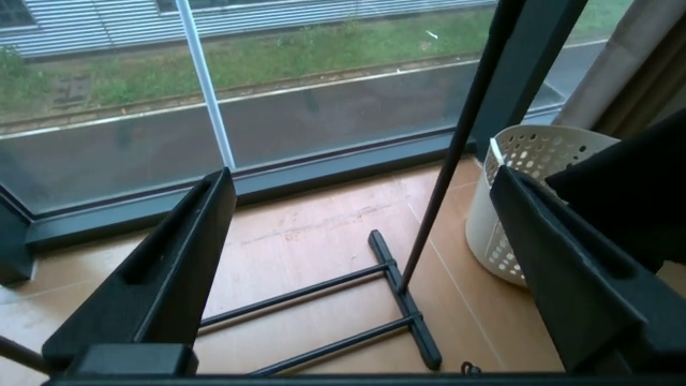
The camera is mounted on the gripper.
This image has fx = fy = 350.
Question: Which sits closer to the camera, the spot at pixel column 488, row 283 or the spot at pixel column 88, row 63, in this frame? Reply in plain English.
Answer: Looks like the spot at pixel column 88, row 63.

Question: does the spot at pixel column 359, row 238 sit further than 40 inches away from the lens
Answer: no

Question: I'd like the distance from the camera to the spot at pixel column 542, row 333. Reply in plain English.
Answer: I'd say 14.2 inches.

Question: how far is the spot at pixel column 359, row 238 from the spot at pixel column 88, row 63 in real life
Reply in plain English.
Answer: It comes to 13.2 inches.

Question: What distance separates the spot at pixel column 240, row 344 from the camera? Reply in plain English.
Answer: Depth: 13.3 inches.

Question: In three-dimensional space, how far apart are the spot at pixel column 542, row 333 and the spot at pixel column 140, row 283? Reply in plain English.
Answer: 15.4 inches

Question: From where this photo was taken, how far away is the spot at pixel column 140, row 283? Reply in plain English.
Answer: Its depth is about 4.2 inches.

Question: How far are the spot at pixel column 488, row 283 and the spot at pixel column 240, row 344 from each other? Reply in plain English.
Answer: Straight line: 10.8 inches.

